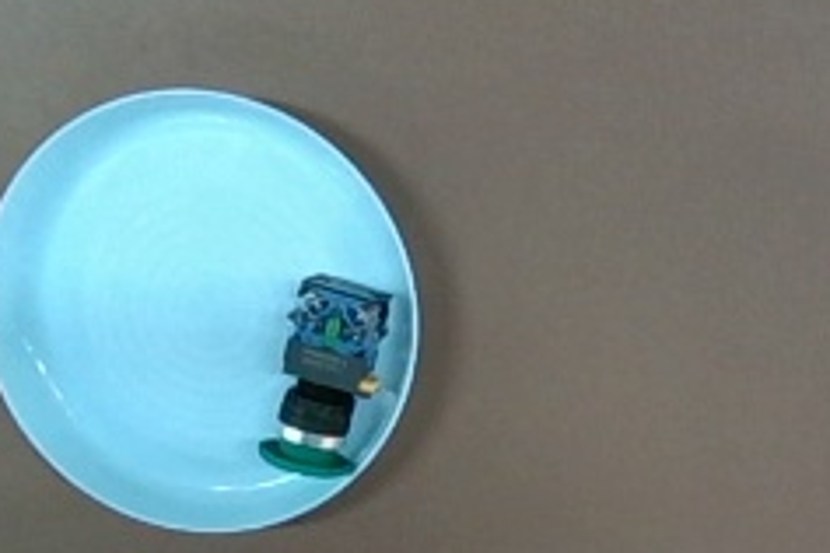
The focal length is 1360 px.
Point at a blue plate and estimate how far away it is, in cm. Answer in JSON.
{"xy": [85, 260], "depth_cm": 57.3}
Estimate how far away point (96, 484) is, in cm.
57.7
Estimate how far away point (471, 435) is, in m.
0.577
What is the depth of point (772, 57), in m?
0.538
